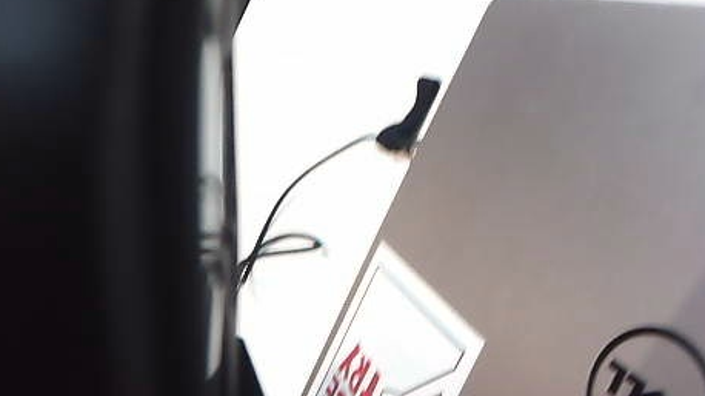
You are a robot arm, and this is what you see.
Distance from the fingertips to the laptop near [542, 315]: 17 centimetres.
